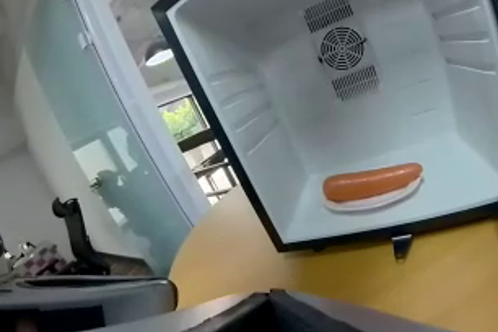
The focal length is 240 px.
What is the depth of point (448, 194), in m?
0.327
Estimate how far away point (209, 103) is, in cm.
34.8
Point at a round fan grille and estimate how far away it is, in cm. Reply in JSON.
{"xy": [342, 48], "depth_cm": 43.7}
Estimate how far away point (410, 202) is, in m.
0.356
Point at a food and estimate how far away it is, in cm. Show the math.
Position in the image: (349, 187)
Endpoints: (325, 192), (422, 172)
Span in pixels = sqrt((422 - 325)**2 + (192 - 172)**2) = 99 px
Physical span ~ 16.8 cm
Distance = focal length * physical span / span in pixels = 240 * 16.8 / 99 = 40.7 cm
